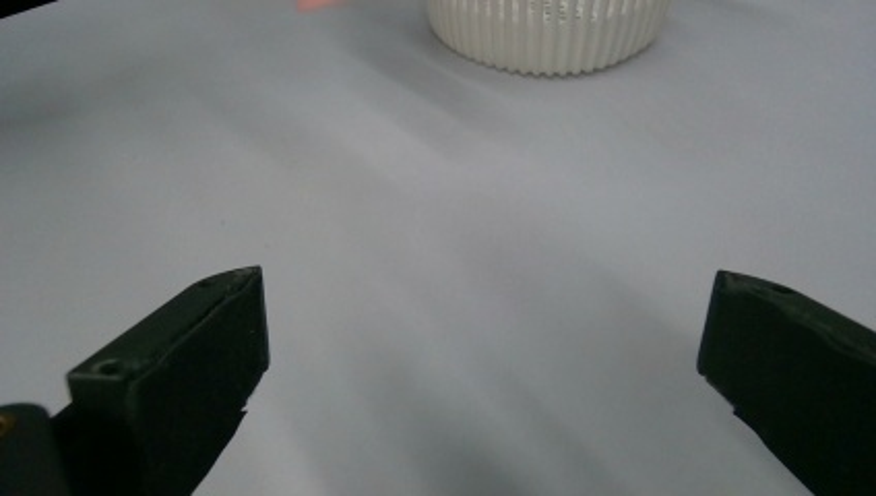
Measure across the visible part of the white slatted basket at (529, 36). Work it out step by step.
Physical size ≈ 12.0 cm
Edge pixels: (441, 37), (653, 37)
Size in pixels = 653 - 441 = 212 px
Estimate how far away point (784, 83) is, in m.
0.224
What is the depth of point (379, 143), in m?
0.230
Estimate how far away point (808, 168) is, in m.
0.187
